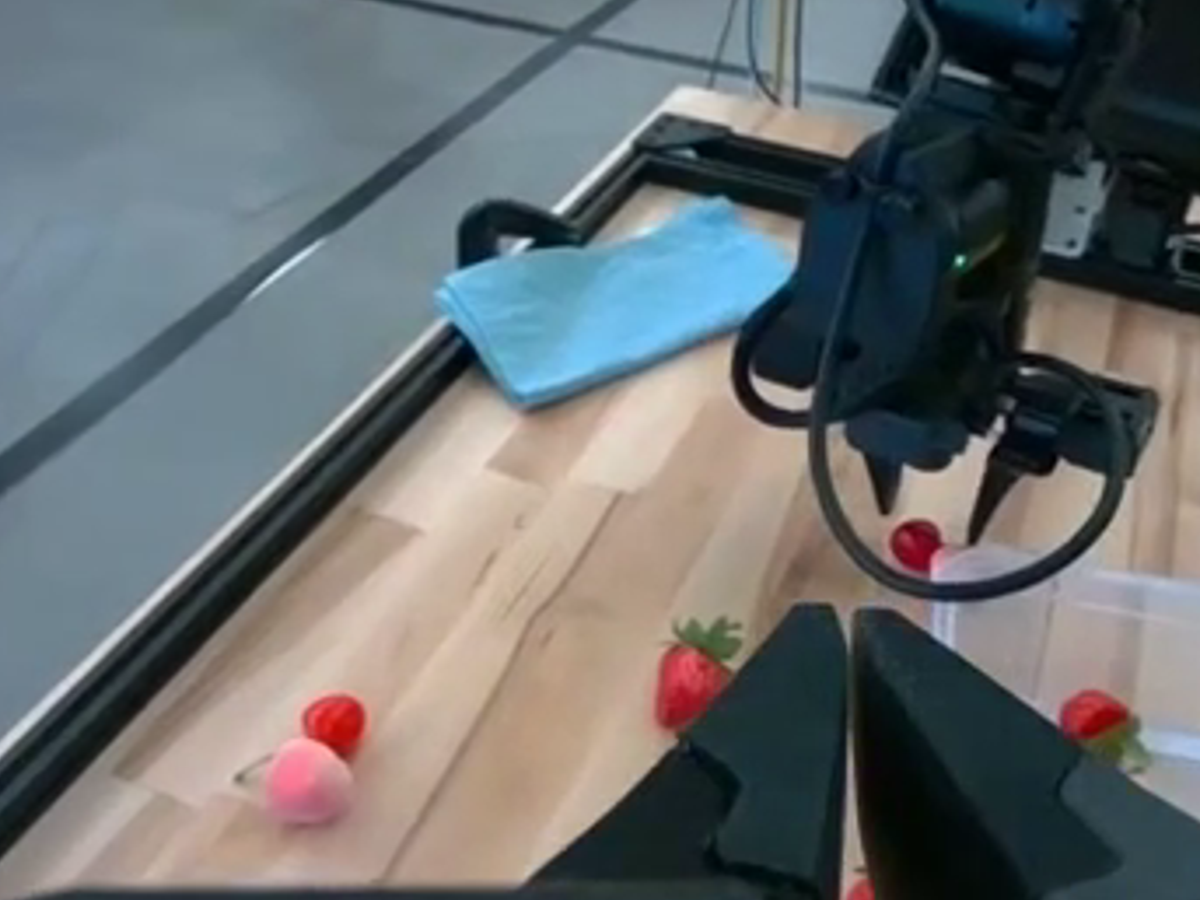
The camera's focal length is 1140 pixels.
If the small red round toy fruit located at (x=334, y=723) and the strawberry located at (x=701, y=653) were swept leftward together in the camera's view, which of the small red round toy fruit located at (x=334, y=723) or the strawberry located at (x=701, y=653) would be at the back, liable to be bumped from behind? Return JSON. -> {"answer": "the strawberry"}
If this photo were printed on thin paper, held up to a light and viewed from the back, on which side would the small red round toy fruit located at (x=334, y=723) be: left or right? Return JSON. -> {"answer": "right"}
